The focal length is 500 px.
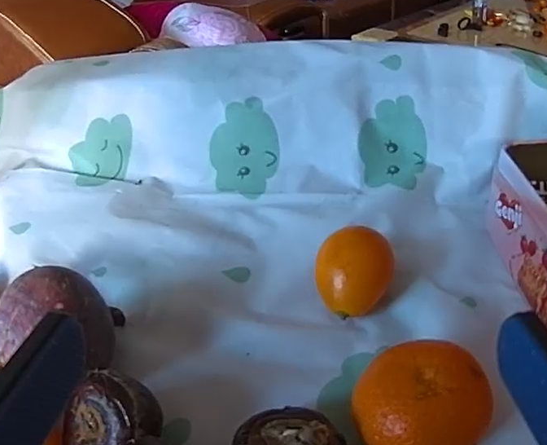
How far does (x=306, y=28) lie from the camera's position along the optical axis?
212.3 cm

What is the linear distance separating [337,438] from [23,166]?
0.278m

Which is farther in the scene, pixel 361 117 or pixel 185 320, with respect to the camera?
pixel 361 117

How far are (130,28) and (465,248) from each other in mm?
1072

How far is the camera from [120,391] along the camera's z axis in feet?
0.495

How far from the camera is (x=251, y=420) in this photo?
0.510ft

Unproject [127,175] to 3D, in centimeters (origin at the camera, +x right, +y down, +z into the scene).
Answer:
(-9.4, -2.9, 31.2)

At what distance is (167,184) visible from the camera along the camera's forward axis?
0.307 metres

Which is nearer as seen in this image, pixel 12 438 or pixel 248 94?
pixel 12 438

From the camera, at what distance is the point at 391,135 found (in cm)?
29.7

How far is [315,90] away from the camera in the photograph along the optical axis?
301mm

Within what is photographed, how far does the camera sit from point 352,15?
229.7 cm

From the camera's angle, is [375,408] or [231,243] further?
[231,243]

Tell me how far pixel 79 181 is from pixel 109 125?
0.151 feet

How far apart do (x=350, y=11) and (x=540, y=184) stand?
226.9cm

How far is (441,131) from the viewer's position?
0.291m

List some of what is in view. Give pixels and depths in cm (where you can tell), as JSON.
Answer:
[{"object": "smaller orange", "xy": [353, 271], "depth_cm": 20.5}, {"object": "purple passion fruit", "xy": [56, 301]}, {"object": "large orange", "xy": [422, 404], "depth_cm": 14.1}]

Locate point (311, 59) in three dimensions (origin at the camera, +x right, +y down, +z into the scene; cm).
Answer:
(2.4, -10.5, 31.1)
